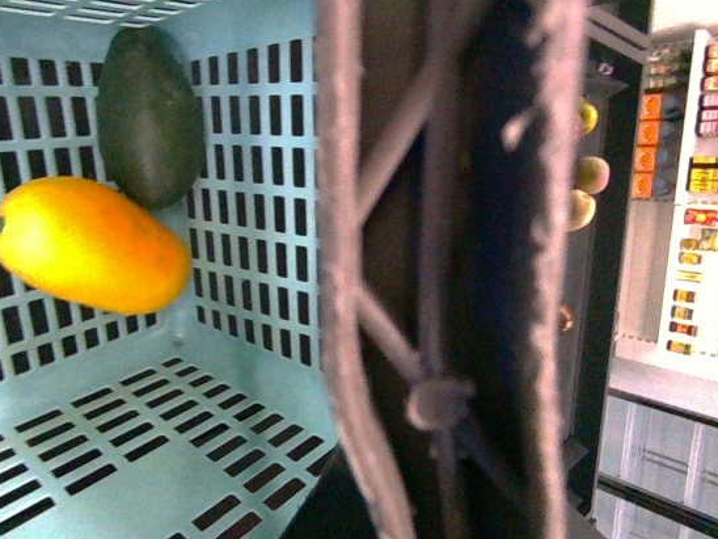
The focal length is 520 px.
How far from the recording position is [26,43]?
24.8 cm

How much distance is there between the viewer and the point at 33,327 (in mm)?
280

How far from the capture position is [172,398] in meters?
0.306

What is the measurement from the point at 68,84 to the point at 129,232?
0.085m

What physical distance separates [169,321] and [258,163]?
0.450ft

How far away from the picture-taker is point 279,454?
0.880 feet

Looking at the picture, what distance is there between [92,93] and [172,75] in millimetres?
48

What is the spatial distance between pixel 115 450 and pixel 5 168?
0.155 metres

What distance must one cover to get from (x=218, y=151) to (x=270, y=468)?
0.561 ft

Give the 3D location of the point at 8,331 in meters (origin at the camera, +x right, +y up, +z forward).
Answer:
(-0.187, -0.033, 0.270)

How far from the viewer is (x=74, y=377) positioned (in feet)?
0.993

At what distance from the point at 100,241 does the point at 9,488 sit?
12.6cm

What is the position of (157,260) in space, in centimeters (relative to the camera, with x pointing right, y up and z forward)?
(-11.4, 0.6, 29.2)

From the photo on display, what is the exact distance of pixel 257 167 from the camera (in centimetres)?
27.4

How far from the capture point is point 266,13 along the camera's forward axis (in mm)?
243

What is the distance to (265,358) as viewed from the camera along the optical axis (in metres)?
0.306

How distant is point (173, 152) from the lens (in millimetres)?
276

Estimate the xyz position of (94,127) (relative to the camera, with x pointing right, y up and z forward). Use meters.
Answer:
(-0.146, 0.079, 0.280)
